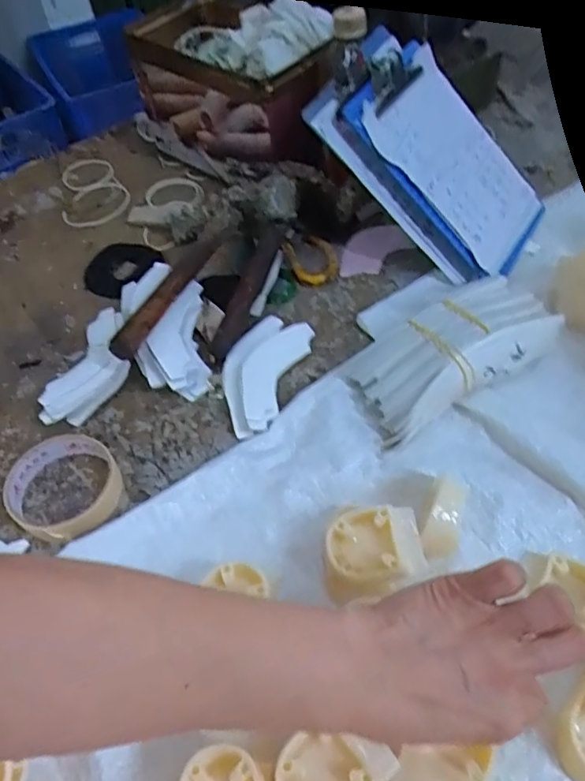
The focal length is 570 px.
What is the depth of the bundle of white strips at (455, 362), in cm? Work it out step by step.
Opposite edges: (368, 406), (538, 300)
True size ~ 17.2 cm
Size in pixels = sqrt((538 - 368)**2 + (406 - 300)**2) = 200 px
Depth = focal length * true size / size in pixels = 570 * 17.2 / 200 = 49.0 cm
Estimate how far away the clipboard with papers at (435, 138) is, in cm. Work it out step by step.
Opposite edges: (330, 83), (505, 273)
True size ~ 26.0 cm
Size in pixels = sqrt((505 - 330)**2 + (273 - 83)**2) = 258 px
Depth = focal length * true size / size in pixels = 570 * 26.0 / 258 = 57.4 cm
